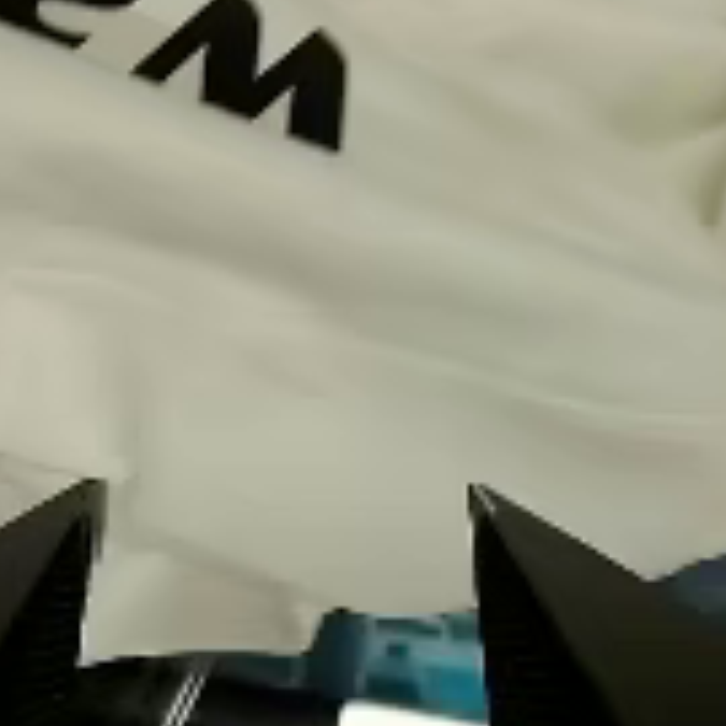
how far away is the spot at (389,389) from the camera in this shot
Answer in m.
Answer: 0.320 m.
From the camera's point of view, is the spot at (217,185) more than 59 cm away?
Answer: No.
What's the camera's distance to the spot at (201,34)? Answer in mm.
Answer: 330 mm.
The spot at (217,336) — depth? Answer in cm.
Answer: 32.1 cm.
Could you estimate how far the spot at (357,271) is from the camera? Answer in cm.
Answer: 31.7 cm.
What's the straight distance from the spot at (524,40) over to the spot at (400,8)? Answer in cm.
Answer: 3.3 cm.
